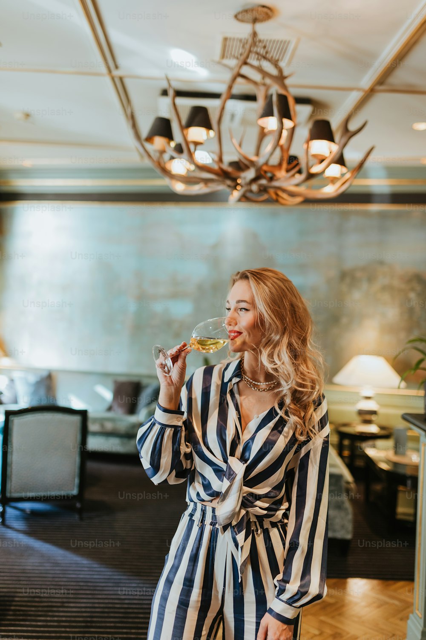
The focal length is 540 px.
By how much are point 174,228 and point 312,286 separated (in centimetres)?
180

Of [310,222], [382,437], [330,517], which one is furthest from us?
[310,222]

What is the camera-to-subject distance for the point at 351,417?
6199mm

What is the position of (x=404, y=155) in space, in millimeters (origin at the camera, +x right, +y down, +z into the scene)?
(2024, -1736, 5707)

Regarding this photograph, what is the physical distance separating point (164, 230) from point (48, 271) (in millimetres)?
1581

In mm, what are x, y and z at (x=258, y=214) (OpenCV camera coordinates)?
(537, -1248, 6391)

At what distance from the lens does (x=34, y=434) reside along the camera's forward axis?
3908mm

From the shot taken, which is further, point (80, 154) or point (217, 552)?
point (80, 154)

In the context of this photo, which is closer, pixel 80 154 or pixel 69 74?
pixel 69 74

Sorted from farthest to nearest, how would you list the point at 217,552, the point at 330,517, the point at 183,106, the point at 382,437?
the point at 382,437, the point at 183,106, the point at 330,517, the point at 217,552

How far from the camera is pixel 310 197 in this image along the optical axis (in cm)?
355

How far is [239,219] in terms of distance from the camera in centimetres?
642

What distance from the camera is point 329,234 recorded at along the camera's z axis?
628cm

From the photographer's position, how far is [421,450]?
2527 millimetres

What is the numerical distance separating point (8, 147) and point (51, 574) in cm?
457

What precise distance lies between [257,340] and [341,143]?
2128 mm

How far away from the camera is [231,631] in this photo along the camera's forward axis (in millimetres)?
1326

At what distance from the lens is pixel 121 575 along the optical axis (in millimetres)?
3170

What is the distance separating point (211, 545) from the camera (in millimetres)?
1356

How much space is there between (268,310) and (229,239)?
16.8 feet

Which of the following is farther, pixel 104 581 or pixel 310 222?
pixel 310 222

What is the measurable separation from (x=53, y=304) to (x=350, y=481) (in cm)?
447

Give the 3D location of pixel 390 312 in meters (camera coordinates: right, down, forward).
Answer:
(2.01, -0.08, 6.13)
